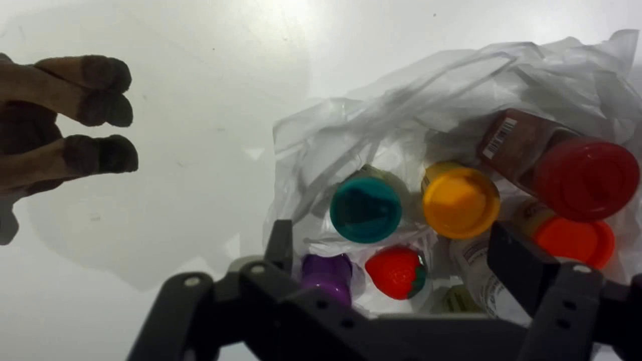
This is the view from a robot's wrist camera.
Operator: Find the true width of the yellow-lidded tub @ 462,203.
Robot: 5.1 centimetres
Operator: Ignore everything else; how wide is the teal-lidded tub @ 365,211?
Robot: 5.1 centimetres
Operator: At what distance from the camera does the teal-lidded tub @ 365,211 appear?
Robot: 26.1 centimetres
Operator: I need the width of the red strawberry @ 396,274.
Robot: 4.5 centimetres
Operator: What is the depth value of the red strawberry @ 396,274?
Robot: 28.9 centimetres
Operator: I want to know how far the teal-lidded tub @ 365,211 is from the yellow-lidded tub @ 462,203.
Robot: 6.6 centimetres
